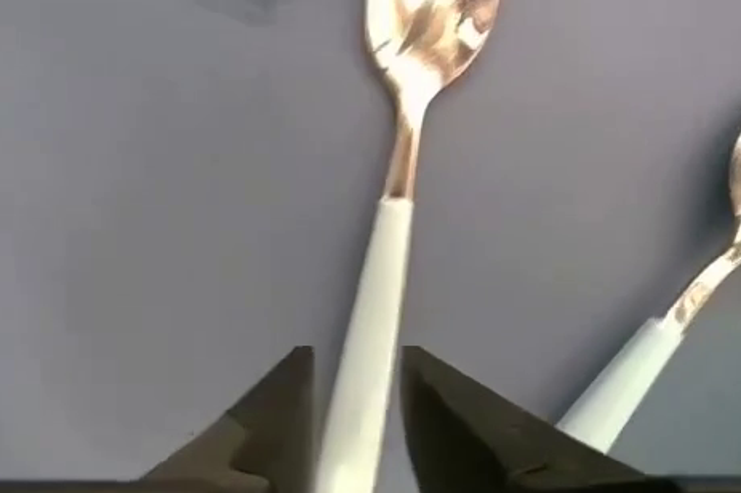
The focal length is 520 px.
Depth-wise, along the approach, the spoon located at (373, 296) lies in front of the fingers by 26 mm.
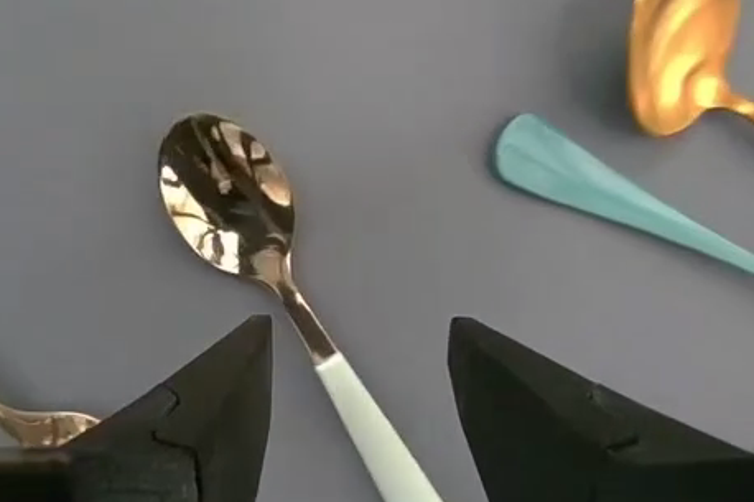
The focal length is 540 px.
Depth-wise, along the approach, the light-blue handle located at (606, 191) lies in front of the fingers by 48 mm.
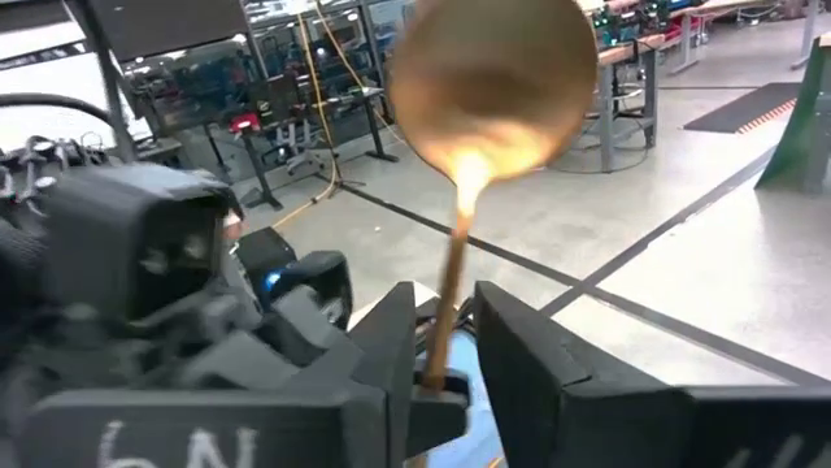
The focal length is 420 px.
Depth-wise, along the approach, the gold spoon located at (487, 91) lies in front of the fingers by 63 mm.
